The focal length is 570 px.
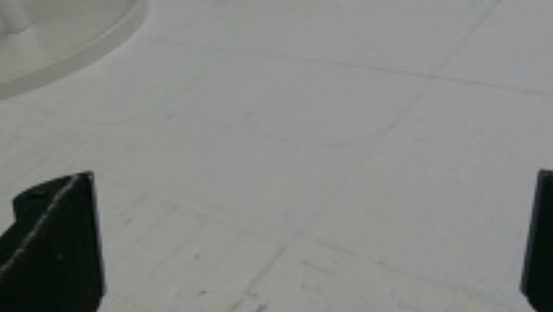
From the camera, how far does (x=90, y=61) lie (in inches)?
15.74

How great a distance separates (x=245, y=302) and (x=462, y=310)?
0.072 metres

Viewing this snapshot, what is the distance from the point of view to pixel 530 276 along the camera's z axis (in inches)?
4.11

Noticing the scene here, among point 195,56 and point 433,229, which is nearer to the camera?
point 433,229

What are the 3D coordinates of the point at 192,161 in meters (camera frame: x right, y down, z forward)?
(-0.041, 0.003, 0.276)

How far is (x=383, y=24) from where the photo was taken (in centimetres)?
36.4

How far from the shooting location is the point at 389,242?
209 millimetres

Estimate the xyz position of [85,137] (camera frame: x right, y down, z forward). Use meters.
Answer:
(-0.107, -0.010, 0.314)

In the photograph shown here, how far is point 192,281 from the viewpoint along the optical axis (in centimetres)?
21.0

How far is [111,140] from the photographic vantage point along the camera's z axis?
1.009 feet

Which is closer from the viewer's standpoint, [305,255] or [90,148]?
[305,255]

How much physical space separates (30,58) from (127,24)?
7.4 cm

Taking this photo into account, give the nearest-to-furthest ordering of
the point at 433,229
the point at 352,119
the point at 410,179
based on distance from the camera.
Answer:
the point at 433,229 < the point at 410,179 < the point at 352,119

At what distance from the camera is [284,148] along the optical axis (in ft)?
0.891

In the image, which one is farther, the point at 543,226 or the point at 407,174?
the point at 407,174

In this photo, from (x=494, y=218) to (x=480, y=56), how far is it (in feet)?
0.419

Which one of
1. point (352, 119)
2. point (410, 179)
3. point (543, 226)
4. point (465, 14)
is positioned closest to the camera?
point (543, 226)

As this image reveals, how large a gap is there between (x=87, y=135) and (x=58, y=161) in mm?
26

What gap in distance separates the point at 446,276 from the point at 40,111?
0.268 meters

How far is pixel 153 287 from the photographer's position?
0.693 feet

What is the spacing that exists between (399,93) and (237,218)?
4.48 inches

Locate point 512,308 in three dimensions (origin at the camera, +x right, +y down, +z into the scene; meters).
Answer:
(0.073, 0.047, 0.177)

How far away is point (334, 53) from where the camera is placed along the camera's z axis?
343 millimetres
